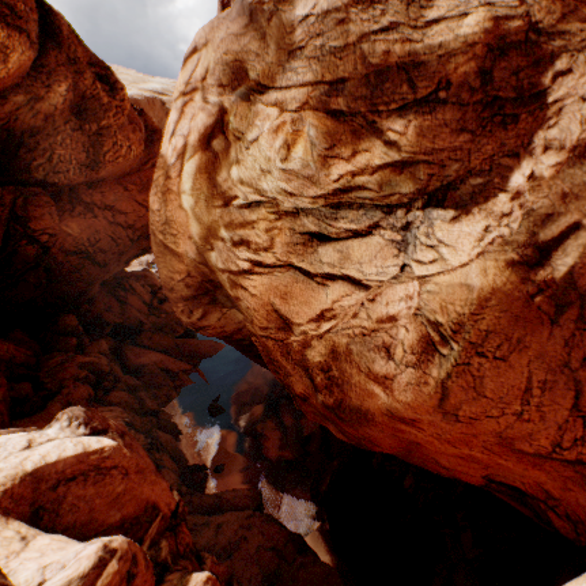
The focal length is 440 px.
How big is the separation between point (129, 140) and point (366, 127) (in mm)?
22168

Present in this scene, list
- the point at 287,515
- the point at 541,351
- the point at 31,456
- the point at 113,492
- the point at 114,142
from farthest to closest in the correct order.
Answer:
1. the point at 114,142
2. the point at 287,515
3. the point at 541,351
4. the point at 113,492
5. the point at 31,456

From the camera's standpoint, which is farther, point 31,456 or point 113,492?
point 113,492

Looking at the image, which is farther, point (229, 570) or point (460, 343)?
point (229, 570)

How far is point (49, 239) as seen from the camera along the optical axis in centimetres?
3328

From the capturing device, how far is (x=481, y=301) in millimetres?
11864

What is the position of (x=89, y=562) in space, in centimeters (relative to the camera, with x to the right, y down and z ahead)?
(-362, 483, 755)

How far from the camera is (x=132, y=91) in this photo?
36402 millimetres

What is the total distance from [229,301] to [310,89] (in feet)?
30.9

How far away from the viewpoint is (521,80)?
12.9 meters

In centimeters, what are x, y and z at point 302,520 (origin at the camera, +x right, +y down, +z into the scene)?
(69, 1513, 2752)

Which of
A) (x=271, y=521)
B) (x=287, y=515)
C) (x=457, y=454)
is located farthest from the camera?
(x=287, y=515)

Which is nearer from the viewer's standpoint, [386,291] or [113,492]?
[113,492]

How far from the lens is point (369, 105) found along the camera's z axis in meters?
14.9

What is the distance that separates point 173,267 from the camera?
20.1 meters

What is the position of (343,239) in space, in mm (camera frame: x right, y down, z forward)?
(1726, -1692, 14631)

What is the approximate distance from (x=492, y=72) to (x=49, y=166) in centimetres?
2709

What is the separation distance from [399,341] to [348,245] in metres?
3.64

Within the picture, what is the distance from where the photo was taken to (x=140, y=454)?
11.9 m

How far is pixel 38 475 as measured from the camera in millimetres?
9345

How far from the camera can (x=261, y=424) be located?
121ft

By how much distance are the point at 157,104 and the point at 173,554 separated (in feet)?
113

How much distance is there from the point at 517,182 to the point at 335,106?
652cm
